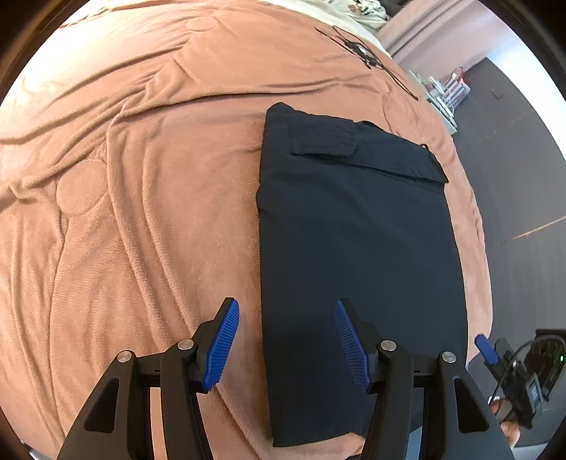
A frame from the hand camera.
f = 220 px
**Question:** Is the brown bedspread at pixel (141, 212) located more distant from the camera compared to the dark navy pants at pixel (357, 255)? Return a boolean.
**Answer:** False

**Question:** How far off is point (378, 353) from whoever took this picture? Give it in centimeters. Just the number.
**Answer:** 6.9

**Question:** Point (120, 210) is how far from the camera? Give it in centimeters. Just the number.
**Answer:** 12.0

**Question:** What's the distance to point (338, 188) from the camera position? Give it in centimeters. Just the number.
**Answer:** 16.8

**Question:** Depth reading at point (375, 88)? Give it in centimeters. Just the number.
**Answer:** 34.3

